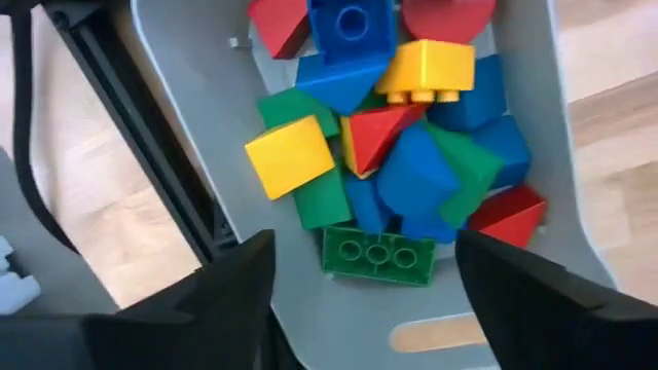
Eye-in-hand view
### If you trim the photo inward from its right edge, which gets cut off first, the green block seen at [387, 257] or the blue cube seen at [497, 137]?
The blue cube

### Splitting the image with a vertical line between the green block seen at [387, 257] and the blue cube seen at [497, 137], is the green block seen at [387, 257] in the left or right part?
Left

